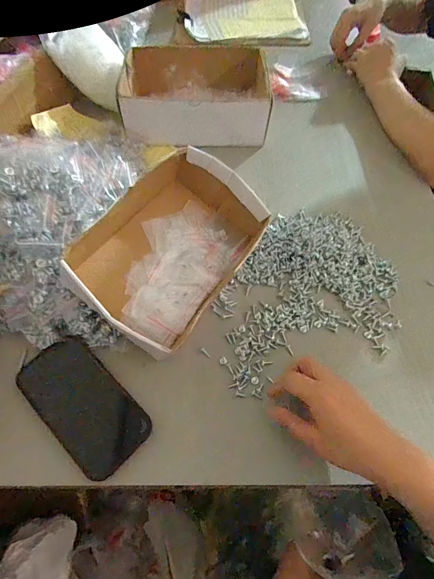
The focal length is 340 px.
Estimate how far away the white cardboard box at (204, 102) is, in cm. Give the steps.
Edge pixels: (117, 96), (273, 96)
True size parallel to the image plane ≈ 27.9 cm
Apparent size = 273 − 117 = 156 px
Distance = focal length × true size ÷ apparent size = 340 × 27.9 ÷ 156 = 60.8 cm
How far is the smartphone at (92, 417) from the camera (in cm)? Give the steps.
Edge pixels: (41, 350), (128, 458)
True size parallel to the image plane ≈ 15.5 cm
Apparent size = √((128 − 41)² + (458 − 350)²) = 139 px
Distance = focal length × true size ÷ apparent size = 340 × 15.5 ÷ 139 = 37.9 cm
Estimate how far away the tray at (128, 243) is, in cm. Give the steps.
Edge pixels: (233, 171), (105, 319)
True size parallel to the image plane ≈ 25.4 cm
Apparent size = √((233 − 105)² + (319 − 171)²) = 196 px
Distance = focal length × true size ÷ apparent size = 340 × 25.4 ÷ 196 = 44.1 cm
